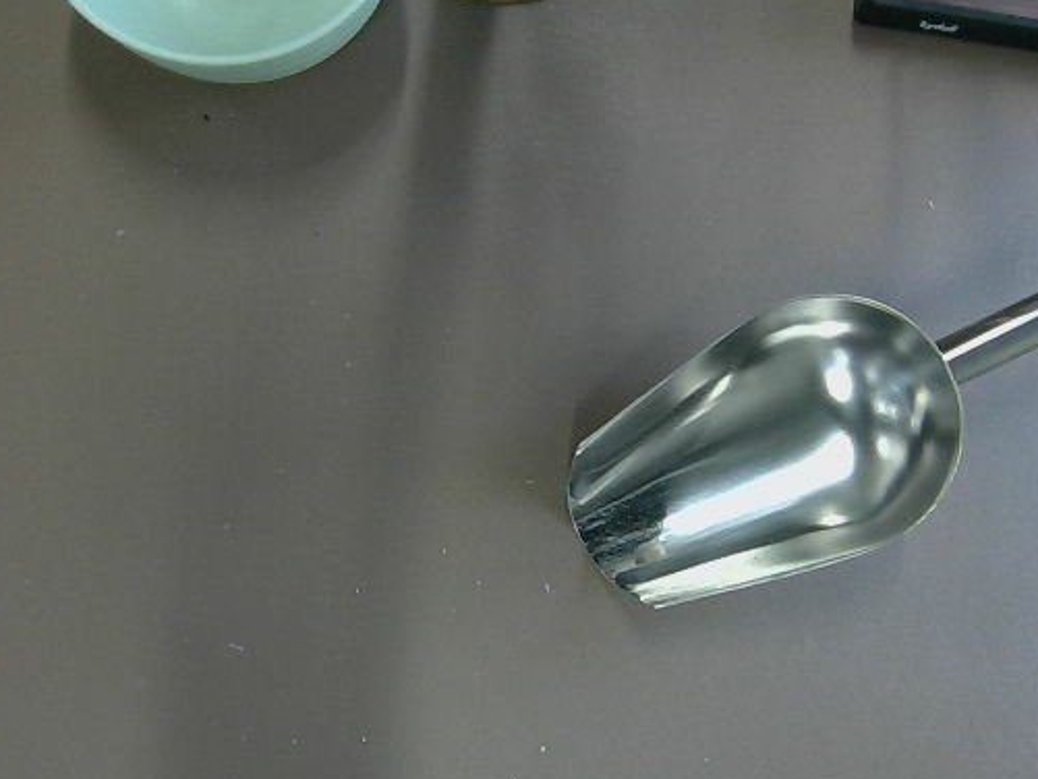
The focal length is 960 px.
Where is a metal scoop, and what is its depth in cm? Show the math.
Location: (780, 450)
Opposite edges: (833, 296), (935, 502)
Size in the image = sqrt((935 - 833)^2 + (502 - 296)^2) = 230 px
Actual size ≈ 8.6 cm
Depth = focal length * actual size / size in the image = 960 * 8.6 / 230 = 35.9 cm
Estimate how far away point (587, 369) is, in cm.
38.7
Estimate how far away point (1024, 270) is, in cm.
39.7
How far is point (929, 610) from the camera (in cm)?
38.6
